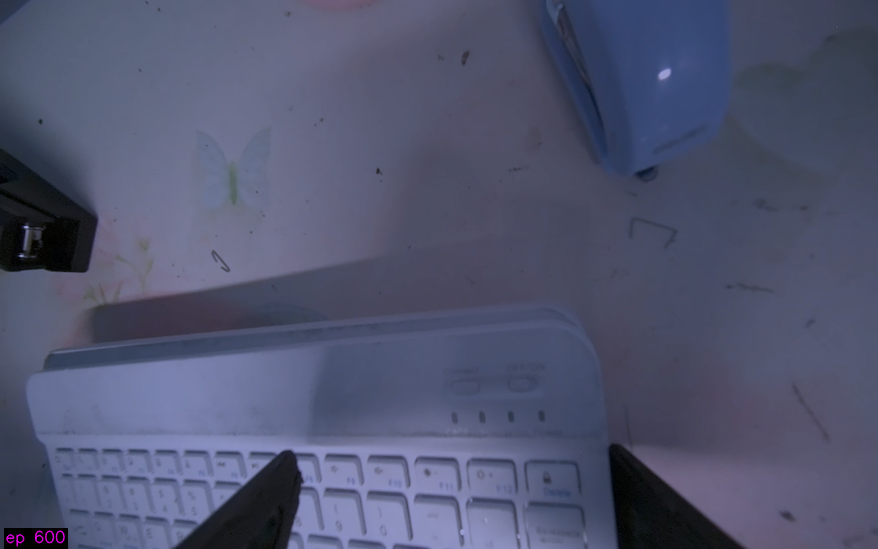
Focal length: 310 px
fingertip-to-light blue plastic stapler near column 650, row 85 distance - 10.4 cm.
